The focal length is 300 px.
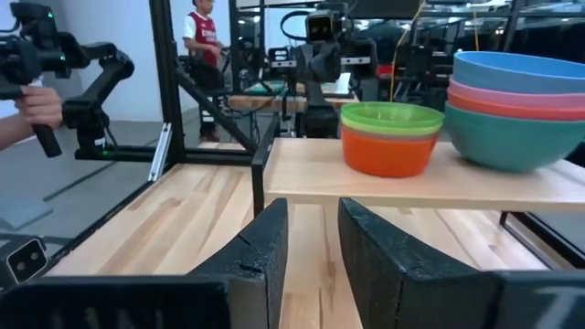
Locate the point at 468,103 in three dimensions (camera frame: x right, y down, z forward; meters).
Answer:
(0.208, -0.072, 0.344)

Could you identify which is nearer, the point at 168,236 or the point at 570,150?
the point at 570,150

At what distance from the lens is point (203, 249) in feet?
1.576

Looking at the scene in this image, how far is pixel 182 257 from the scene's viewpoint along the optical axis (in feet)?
1.516

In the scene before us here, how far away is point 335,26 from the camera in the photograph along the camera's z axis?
0.516 m

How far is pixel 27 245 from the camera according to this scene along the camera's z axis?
37.5cm

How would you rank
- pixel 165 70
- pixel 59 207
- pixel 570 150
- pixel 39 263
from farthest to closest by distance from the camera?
pixel 59 207
pixel 165 70
pixel 39 263
pixel 570 150

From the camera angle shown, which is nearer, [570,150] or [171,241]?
[570,150]

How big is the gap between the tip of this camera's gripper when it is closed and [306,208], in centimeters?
51.5

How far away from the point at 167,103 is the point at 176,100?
22 mm

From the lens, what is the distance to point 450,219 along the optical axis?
0.575 meters

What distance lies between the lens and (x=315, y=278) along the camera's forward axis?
0.421 meters

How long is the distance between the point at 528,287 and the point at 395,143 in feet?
0.987

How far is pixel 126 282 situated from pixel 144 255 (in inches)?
19.42

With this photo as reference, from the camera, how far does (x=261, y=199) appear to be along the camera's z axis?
30.8 cm

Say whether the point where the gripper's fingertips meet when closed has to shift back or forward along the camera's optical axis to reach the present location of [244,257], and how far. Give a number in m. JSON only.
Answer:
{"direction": "back", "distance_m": 0.045}

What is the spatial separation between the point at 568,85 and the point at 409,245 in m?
0.340

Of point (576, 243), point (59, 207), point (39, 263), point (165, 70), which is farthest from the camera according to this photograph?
point (59, 207)

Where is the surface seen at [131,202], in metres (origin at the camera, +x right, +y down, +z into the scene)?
(-0.338, 0.079, 0.635)

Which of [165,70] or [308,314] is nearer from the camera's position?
[308,314]

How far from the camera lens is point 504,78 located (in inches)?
12.37

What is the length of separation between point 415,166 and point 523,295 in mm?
322

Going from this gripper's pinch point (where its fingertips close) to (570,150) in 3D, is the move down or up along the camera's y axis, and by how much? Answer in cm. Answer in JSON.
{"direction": "up", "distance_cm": 3.4}

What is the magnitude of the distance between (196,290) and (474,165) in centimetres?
41.6

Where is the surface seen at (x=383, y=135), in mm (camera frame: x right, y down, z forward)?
(101, -32, 323)

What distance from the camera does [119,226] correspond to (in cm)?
54.3

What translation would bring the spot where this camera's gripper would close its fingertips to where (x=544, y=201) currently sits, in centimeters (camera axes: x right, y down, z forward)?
(24.4, 1.7, 18.6)
